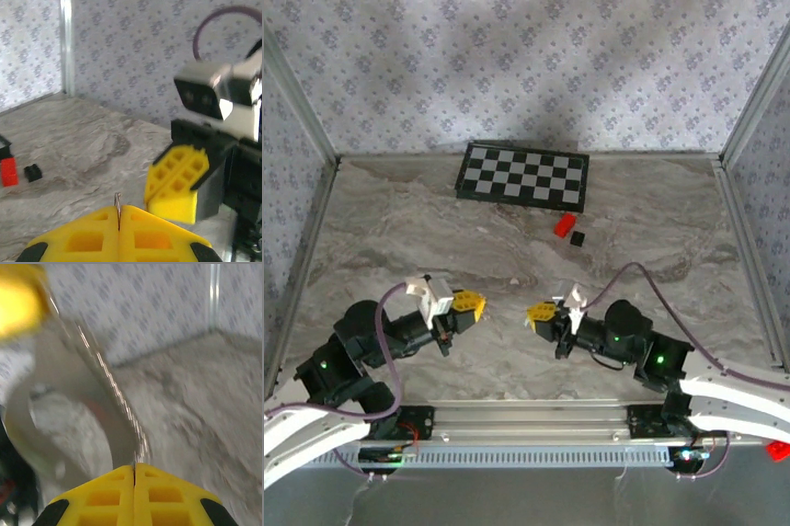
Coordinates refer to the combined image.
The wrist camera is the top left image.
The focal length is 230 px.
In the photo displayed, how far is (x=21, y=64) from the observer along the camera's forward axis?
764 mm

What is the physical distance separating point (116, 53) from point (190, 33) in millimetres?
270

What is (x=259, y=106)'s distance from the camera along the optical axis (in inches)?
7.54

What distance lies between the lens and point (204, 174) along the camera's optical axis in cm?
17.9

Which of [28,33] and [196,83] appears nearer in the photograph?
[196,83]

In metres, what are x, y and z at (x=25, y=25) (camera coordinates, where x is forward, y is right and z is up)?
(0.735, -0.351, 0.354)

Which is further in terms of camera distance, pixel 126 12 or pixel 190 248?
pixel 126 12

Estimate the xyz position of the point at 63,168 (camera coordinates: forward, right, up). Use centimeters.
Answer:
(53.8, -16.3, -9.0)

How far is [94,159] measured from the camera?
585 millimetres

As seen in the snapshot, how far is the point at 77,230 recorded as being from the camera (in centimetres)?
6.9

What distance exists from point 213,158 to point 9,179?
43.0 cm

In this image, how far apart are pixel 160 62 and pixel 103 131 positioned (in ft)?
1.003

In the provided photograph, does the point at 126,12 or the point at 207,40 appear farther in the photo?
the point at 126,12

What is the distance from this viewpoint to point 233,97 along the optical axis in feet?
0.582

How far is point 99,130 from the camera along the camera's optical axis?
0.711 metres

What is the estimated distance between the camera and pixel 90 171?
543 millimetres

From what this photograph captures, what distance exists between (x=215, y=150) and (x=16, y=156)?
1.665 feet

